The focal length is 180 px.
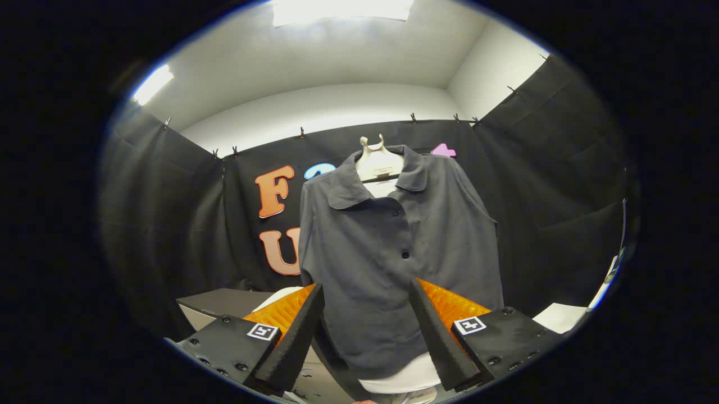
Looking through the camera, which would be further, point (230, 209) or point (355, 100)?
point (355, 100)

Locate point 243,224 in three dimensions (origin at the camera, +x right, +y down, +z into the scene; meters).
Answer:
(-0.822, 0.121, 1.067)

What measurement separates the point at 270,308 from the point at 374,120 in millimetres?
1570

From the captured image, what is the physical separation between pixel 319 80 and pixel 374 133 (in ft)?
3.952

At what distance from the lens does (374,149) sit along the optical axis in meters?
0.475

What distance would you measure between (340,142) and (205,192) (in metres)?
1.014

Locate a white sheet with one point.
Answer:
(561,317)

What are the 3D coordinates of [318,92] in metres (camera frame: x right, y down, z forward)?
(-0.455, -1.355, 1.452)

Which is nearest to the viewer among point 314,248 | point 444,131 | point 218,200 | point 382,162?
point 314,248

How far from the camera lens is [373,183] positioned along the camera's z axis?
0.440 meters

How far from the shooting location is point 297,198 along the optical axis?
1071 millimetres

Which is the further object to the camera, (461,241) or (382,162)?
(382,162)

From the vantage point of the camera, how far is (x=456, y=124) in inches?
47.79

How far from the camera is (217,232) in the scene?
36.97 inches

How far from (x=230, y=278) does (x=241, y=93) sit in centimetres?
212.1

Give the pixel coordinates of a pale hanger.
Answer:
(377, 163)

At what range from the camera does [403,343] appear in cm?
29.8

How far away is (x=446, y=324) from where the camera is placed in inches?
2.85

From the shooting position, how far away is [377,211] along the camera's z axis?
0.398 m

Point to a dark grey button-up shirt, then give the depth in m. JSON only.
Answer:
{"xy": [393, 247], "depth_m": 0.373}
